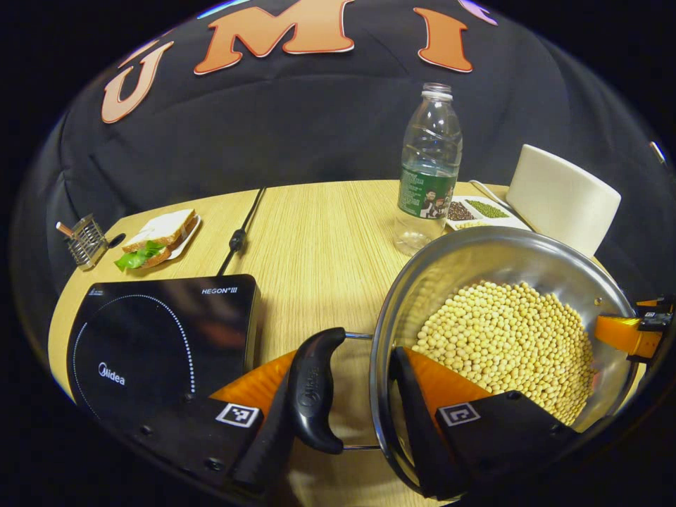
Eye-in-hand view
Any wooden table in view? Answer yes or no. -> yes
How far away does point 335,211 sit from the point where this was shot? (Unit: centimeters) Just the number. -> 36.4
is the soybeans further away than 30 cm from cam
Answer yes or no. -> no
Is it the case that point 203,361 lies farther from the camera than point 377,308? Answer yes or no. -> no
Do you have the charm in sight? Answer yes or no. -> no
